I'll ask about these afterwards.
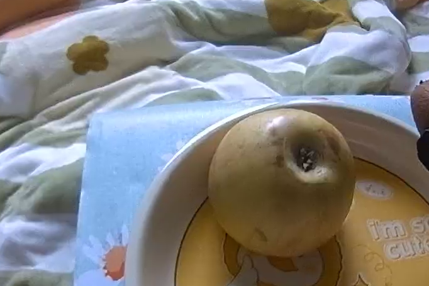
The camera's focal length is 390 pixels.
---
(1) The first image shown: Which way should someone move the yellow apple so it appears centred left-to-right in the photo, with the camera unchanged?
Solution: Left.
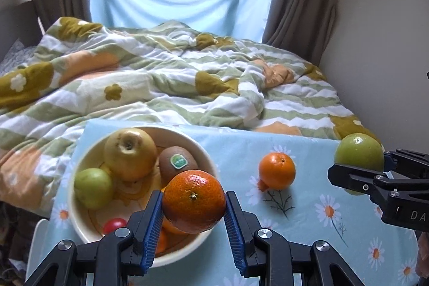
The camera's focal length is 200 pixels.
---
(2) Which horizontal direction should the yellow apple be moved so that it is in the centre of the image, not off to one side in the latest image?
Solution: Right.
